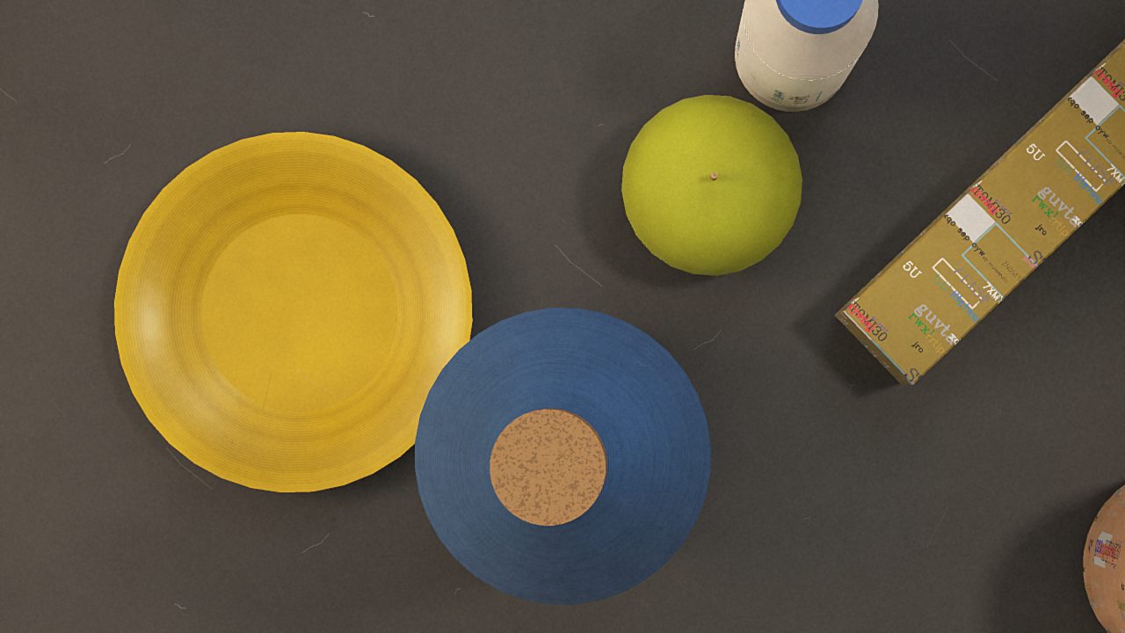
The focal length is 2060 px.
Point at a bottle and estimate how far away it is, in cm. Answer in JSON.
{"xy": [562, 455], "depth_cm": 53.1}
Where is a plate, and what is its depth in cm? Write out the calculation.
Pixel: (290, 310)
Edge pixels: (204, 468), (373, 150)
Size in the image = sqrt((373 - 204)**2 + (468 - 150)**2) = 360 px
Real size ~ 14.5 cm
Depth = focal length * real size / size in the image = 2060 * 14.5 / 360 = 83.0 cm
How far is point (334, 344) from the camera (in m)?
0.844
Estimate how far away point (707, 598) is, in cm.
83.8
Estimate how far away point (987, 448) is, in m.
0.834
